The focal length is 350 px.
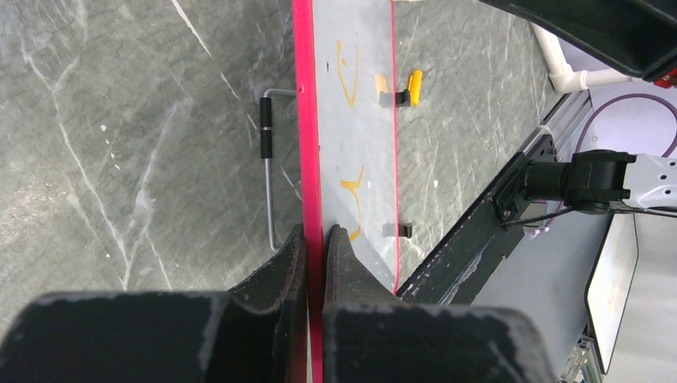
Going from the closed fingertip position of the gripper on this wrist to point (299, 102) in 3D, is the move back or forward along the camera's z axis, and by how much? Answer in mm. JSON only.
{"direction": "back", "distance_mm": 30}

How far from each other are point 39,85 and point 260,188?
0.172 metres

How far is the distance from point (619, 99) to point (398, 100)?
56.2cm

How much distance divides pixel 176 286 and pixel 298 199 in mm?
133

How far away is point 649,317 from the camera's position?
0.889 meters

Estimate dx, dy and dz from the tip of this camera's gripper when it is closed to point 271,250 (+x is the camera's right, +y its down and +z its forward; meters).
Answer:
(-0.057, 0.037, 0.183)

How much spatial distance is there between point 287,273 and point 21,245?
0.242 m

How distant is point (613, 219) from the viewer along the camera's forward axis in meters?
0.810

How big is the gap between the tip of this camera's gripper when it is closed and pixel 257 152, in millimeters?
189

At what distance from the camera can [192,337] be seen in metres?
0.032

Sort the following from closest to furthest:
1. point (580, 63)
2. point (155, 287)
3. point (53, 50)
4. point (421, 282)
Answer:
point (53, 50) → point (155, 287) → point (421, 282) → point (580, 63)

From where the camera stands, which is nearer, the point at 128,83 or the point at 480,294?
the point at 128,83

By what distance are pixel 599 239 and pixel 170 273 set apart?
2.979 feet

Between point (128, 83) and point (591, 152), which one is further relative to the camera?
point (591, 152)

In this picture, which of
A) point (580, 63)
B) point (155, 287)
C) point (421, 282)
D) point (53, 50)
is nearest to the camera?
point (53, 50)

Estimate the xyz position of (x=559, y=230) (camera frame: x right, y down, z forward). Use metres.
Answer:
(0.436, 0.072, 0.672)

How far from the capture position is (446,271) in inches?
18.94

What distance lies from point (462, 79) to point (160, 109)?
1.262 feet

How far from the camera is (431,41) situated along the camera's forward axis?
43.5cm

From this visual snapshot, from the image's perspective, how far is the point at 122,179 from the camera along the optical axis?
258mm

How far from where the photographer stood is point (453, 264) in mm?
487

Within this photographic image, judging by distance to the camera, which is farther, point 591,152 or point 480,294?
point 480,294

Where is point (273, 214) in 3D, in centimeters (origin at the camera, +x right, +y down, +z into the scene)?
(-6.1, 2.0, 33.0)

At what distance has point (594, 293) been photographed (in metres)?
0.727

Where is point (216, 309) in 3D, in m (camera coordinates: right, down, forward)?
(-0.012, 0.012, 0.034)

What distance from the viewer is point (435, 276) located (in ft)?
1.538

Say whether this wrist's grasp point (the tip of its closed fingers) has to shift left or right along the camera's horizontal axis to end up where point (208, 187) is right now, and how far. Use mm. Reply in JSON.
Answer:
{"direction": "left", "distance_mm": 104}
